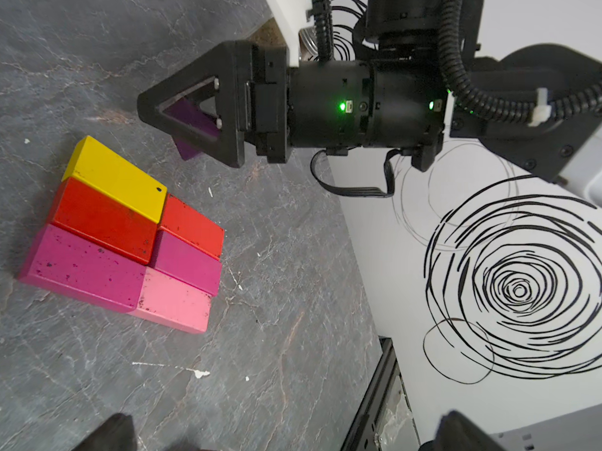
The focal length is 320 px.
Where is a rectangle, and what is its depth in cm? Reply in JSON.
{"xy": [89, 214], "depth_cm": 19.1}
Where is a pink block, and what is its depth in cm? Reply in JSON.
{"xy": [70, 266], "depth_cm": 17.6}
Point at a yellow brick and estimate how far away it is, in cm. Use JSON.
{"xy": [99, 166], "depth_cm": 20.3}
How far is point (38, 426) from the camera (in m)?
0.16
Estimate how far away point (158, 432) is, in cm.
21.3
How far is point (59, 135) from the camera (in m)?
0.20
